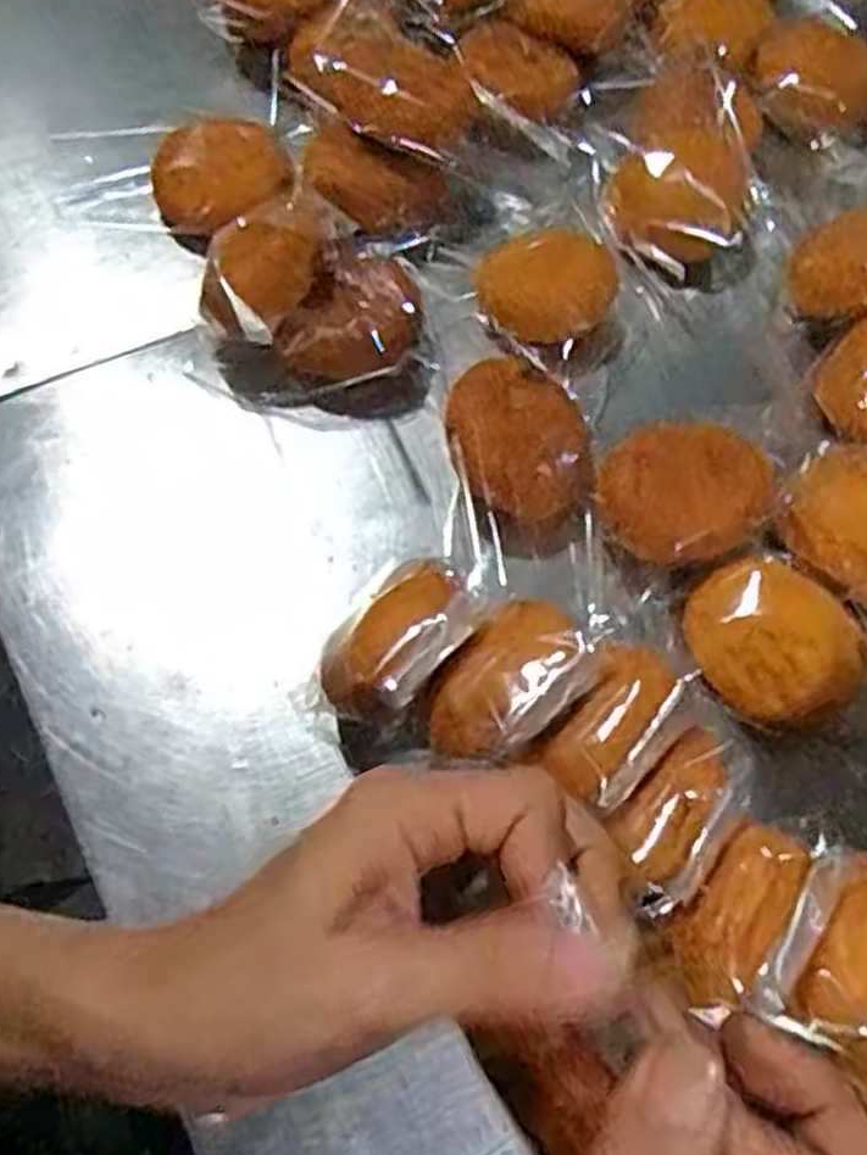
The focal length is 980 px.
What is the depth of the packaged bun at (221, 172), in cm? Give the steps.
Opposite edges: (150, 179), (293, 179)
True size: about 9.5 cm
Size in the image = 293 - 150 = 143 px
Depth = focal length * true size / size in the image = 980 * 9.5 / 143 = 65.1 cm
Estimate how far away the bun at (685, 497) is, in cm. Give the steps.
Opposite edges: (594, 496), (777, 496)
True size: about 10.3 cm
Size in the image = 777 - 594 = 183 px
Depth = focal length * true size / size in the image = 980 * 10.3 / 183 = 55.2 cm
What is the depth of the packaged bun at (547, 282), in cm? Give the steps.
Opposite edges: (474, 288), (619, 288)
True size: about 9.2 cm
Size in the image = 619 - 474 = 145 px
Depth = focal length * true size / size in the image = 980 * 9.2 / 145 = 62.2 cm
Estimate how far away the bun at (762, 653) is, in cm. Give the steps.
Opposite edges: (710, 572), (836, 710)
True size: about 9.9 cm
Size in the image = sqrt((836 - 710)^2 + (710 - 572)^2) = 187 px
Depth = focal length * true size / size in the image = 980 * 9.9 / 187 = 51.9 cm
